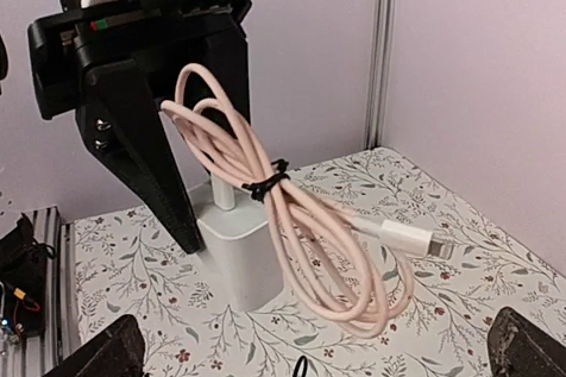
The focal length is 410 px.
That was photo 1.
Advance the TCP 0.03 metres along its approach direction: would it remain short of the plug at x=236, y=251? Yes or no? Yes
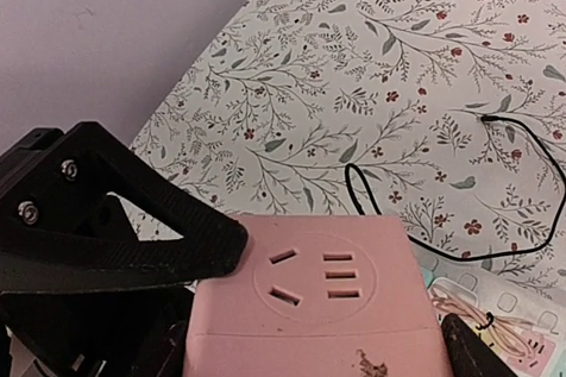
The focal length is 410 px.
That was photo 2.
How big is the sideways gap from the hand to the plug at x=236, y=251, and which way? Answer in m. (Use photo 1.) 0.028 metres left
